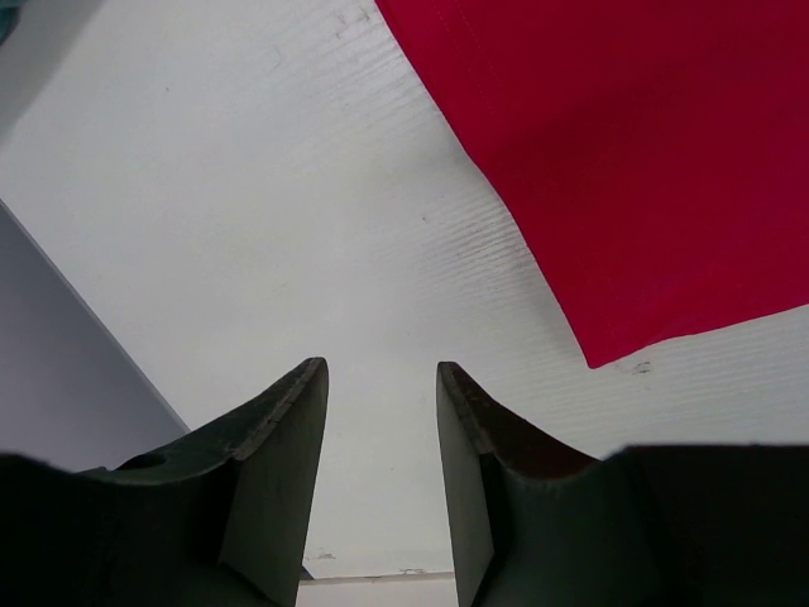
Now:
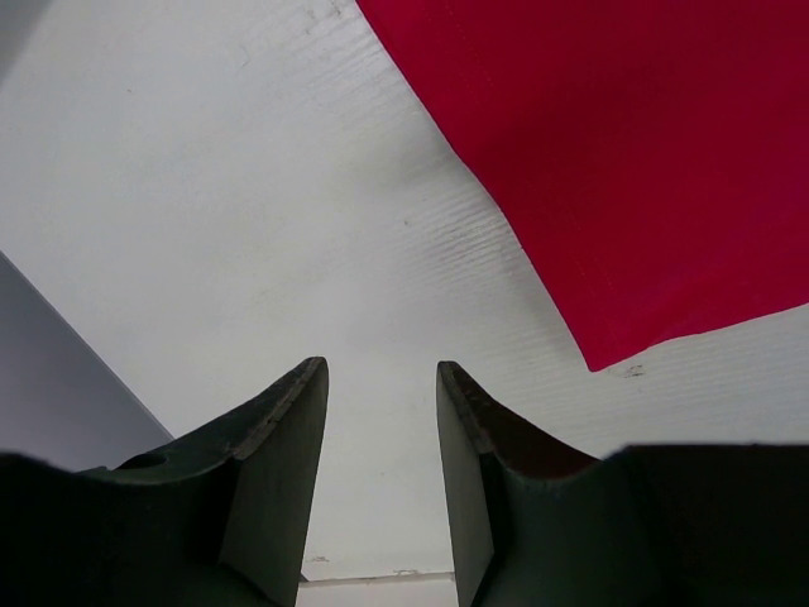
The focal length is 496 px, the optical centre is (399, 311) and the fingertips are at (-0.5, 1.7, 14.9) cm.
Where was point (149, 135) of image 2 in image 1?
[182, 132]
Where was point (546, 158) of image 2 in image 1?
[555, 159]
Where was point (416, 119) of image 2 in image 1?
[436, 119]
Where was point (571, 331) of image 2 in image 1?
[573, 329]
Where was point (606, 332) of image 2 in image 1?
[606, 330]
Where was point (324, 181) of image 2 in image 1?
[346, 177]
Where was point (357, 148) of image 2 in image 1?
[379, 146]
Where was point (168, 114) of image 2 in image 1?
[202, 111]
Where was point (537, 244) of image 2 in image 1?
[542, 242]
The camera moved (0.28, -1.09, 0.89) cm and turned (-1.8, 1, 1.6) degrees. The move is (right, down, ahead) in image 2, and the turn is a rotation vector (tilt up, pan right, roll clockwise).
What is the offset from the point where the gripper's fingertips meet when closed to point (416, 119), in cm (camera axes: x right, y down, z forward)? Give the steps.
In image 1: (436, 119)
Lens distortion: small
With the camera's turn undone = (436, 119) rotated by (1.8, -1, -1.6) degrees = (422, 100)
Disparity in y = 100 - 119 = -19 px
Pixels from centre = 100 - 311 = -211 px
Depth = (focal length × move down - pixels from centre × move ahead) / disparity = (496 × (-1.09) - (-211) × 0.89) / (-19) = (-540.64 - (-187.79)) / (-19) = -352.85 / (-19) = 18.6 cm
Right of the camera = (x - centre x) × depth / focal length = (416 - 399) × 18.6 / 496 = 0.6 cm
Down from the camera = (y - centre y) × depth / focal length = (119 - 311) × 18.6 / 496 = -7.2 cm
Offset = (right, down, depth) - fingertips = (0.6, -7.2, 18.6) - (-0.5, 1.7, 14.9) = (1.1, -8.9, 3.7) cm
Between the fingers? no
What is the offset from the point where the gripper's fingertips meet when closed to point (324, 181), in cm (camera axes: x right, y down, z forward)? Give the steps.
In image 1: (346, 177)
Lens distortion: small
With the camera's turn undone = (346, 177) rotated by (1.8, -1, -1.6) degrees = (333, 162)
Disparity in y = 162 - 181 = -19 px
Pixels from centre = 162 - 311 = -149 px
Depth = (focal length × move down - pixels from centre × move ahead) / disparity = (496 × (-1.09) - (-149) × 0.89) / (-19) = (-540.64 - (-132.61)) / (-19) = -408.03 / (-19) = 21.5 cm
Right of the camera = (x - centre x) × depth / focal length = (324 - 399) × 21.5 / 496 = -3.3 cm
Down from the camera = (y - centre y) × depth / focal length = (181 - 311) × 21.5 / 496 = -5.6 cm
Offset = (right, down, depth) - fingertips = (-3.3, -5.6, 21.5) - (-0.5, 1.7, 14.9) = (-2.8, -7.3, 6.6) cm
Between the fingers? no
